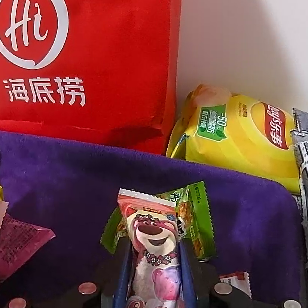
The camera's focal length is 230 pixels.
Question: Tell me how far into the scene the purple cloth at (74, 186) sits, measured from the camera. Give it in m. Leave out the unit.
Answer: 0.213

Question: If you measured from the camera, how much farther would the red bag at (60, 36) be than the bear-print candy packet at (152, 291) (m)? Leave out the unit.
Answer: 0.055

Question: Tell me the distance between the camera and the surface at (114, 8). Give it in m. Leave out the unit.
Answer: 0.124

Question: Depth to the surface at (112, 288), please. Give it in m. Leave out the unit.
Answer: 0.072

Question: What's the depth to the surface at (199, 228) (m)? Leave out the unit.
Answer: 0.145

